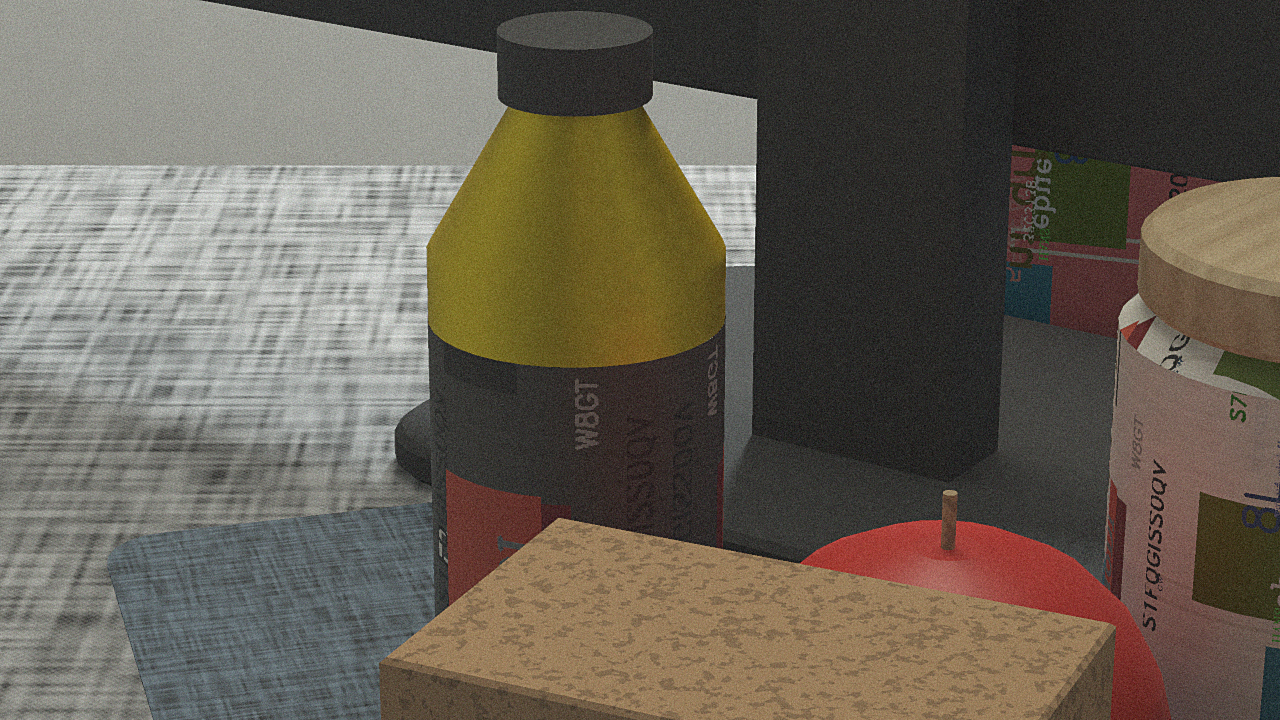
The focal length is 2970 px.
camera-to-point column 243, row 144 distance: 3737 mm.
camera depth of the bottle at column 573, row 313: 558 mm.
closest between point column 32, row 314 and point column 1155, row 467: Point column 1155, row 467.
direct distance point column 243, row 144–point column 1155, row 467: 3260 mm.
point column 974, row 593 depth: 499 mm.
depth gap point column 101, row 11 vs point column 1081, row 88: 2976 mm.
